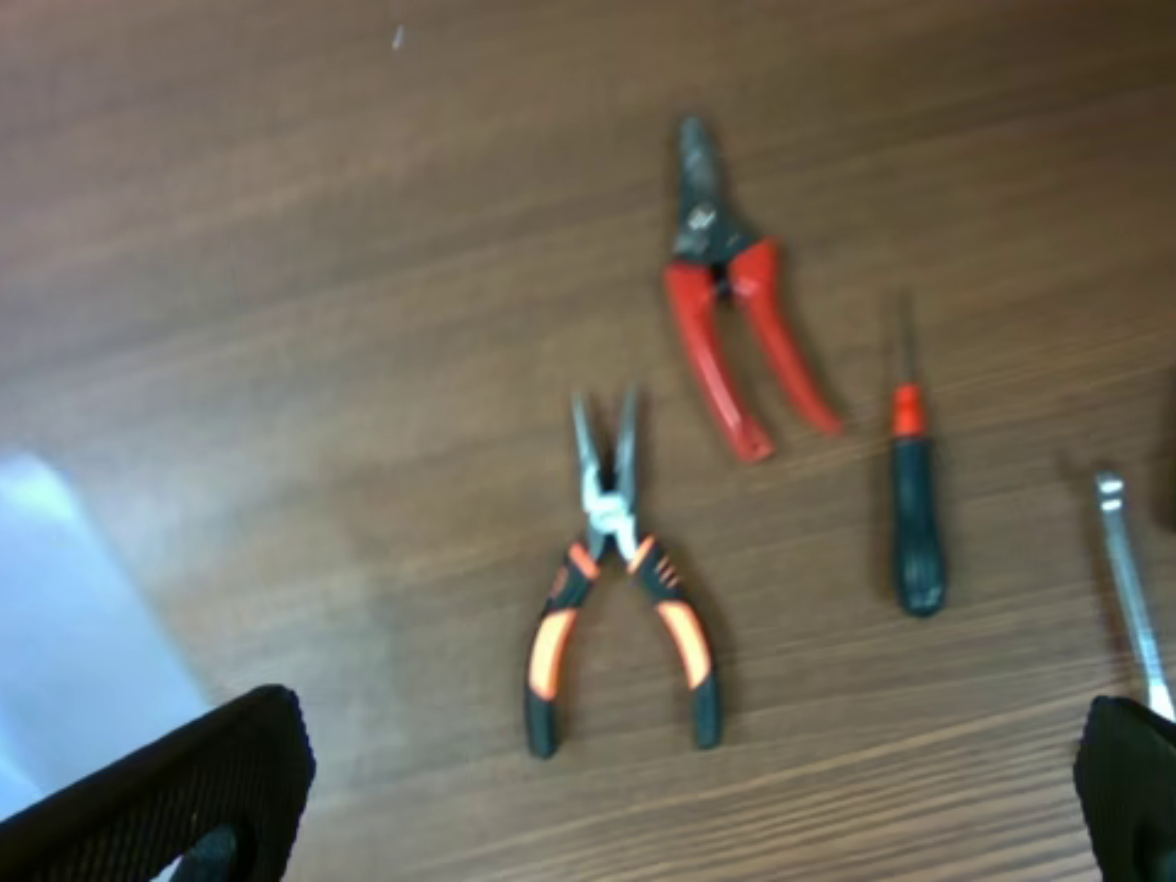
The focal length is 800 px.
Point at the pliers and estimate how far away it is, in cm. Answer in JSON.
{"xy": [723, 268], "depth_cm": 36.9}
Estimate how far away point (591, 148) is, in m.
0.397
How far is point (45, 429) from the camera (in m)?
0.393
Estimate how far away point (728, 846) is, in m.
0.333
